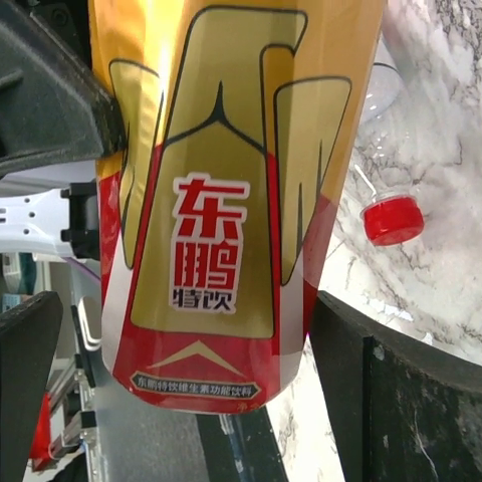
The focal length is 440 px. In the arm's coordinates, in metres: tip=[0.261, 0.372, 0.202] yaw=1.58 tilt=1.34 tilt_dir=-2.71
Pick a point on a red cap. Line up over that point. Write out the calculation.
Red cap: at (394, 223)
Spot straight below the gripper: (477, 310)
Error right in the picture ≈ -0.017 m
Error up in the picture ≈ 0.049 m
Picture right, in the arm's axes = (cos(yaw), sin(yaw)) = (cos(1.58), sin(1.58)) = (-0.009, 1.000)
Picture up, in the arm's axes = (-sin(yaw), cos(yaw)) = (-1.000, -0.009)
Move = error right · picture right + error up · picture up = -0.017 · (-0.009, 1.000) + 0.049 · (-1.000, -0.009) = (-0.049, -0.017) m
New position = tip + move = (0.261, 0.372) + (-0.049, -0.017) = (0.212, 0.355) m
Length of the move = √((-0.049)² + (-0.017)²) = 0.052 m
Already lined up (within 0.02 m)? 0.052 ≥ 0.02, so no
